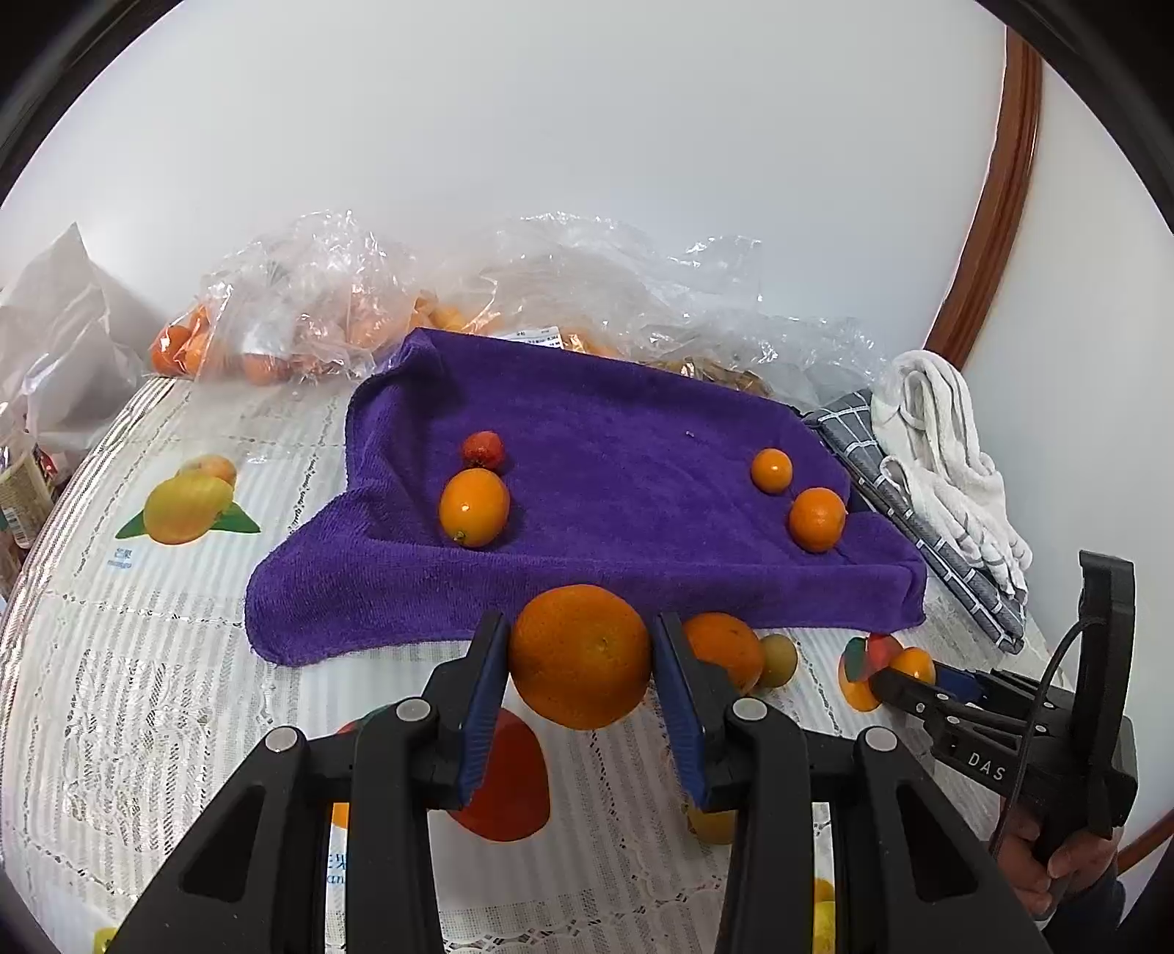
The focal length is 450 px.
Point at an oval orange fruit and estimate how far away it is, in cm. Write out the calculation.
Position in the image: (475, 501)
Endpoints: (441, 498), (507, 517)
Size in the image = √((507 − 441)² + (517 − 498)²) = 69 px
Physical size ≈ 3.0 cm
Depth = focal length × physical size ÷ size in the image = 450 × 3.0 ÷ 69 = 19.6 cm
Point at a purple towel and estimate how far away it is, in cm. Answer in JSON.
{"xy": [633, 494], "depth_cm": 26.5}
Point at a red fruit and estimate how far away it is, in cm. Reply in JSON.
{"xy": [483, 448], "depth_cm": 22.9}
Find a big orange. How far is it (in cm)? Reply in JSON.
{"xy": [580, 647], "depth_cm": 10.3}
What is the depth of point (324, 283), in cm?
24.9
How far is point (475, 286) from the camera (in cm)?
30.4
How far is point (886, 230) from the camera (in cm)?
40.5
